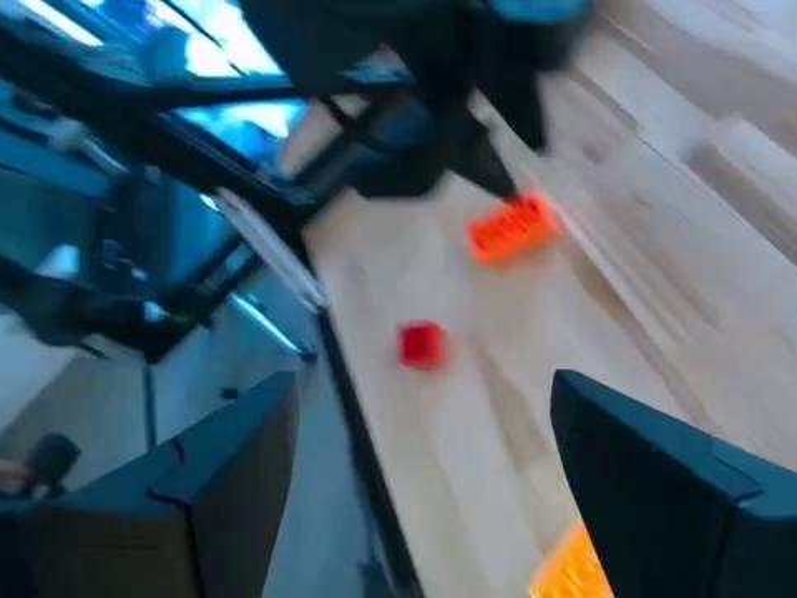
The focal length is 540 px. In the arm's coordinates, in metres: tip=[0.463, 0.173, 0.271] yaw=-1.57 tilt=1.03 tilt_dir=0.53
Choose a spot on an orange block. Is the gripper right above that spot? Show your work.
Orange block: pixel (515, 230)
Spot straight below the gripper: (721, 511)
Error right in the image ≈ -0.086 m
Error up in the image ≈ 0.209 m
Image right, in the arm's axes = (cos(yaw), sin(yaw)) = (cos(-1.57), sin(-1.57)) = (0.001, -1.000)
Image up, in the arm's axes = (-sin(yaw), cos(yaw)) = (1.000, 0.001)
Move = error right × image right + error up × image up = -0.086 × (0.001, -1.000) + 0.209 × (1.000, 0.001) = (0.209, 0.086) m
Goal = tip + move = (0.463, 0.173) + (0.209, 0.086) = (0.672, 0.259) m
Length of the move = √(0.209² + 0.086²) = 0.226 m
Lined up (within 0.02 m)? 0.226 ≥ 0.02, so no
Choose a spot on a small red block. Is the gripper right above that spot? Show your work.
Small red block: pixel (424, 338)
Spot straight below the gripper: (721, 511)
Error right in the image ≈ -0.172 m
Error up in the image ≈ 0.140 m
Image right, in the arm's axes = (cos(yaw), sin(yaw)) = (cos(-1.57), sin(-1.57)) = (0.001, -1.000)
Image up, in the arm's axes = (-sin(yaw), cos(yaw)) = (1.000, 0.001)
Move = error right × image right + error up × image up = -0.172 × (0.001, -1.000) + 0.140 × (1.000, 0.001) = (0.140, 0.172) m
Goal = tip + move = (0.463, 0.173) + (0.140, 0.172) = (0.603, 0.345) m
Length of the move = √(0.140² + 0.172²) = 0.222 m
Lined up (within 0.02 m)? 0.222 ≥ 0.02, so no
